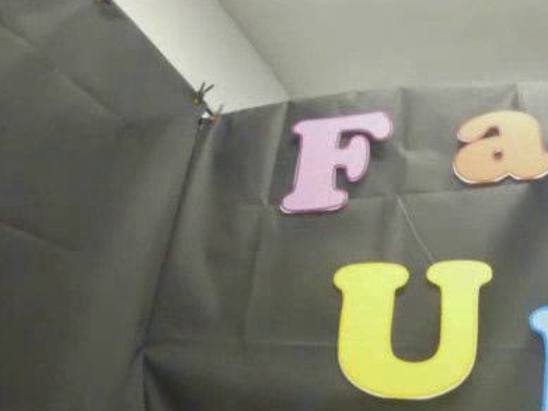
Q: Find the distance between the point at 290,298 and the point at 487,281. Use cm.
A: 48.9cm
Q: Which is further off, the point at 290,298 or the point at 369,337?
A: The point at 290,298
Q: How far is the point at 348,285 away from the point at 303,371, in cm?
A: 26.0cm
